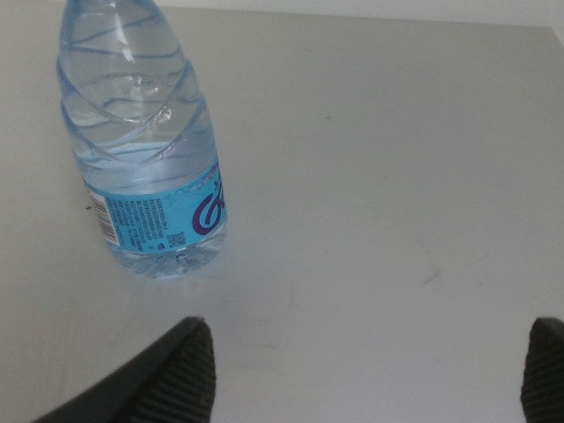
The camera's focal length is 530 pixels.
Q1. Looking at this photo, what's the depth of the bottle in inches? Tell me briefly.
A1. I'd estimate 8.9 in.

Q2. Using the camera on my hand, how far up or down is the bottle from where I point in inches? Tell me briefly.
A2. The bottle is 1.1 in up.

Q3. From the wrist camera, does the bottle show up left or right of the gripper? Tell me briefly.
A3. The answer is left.

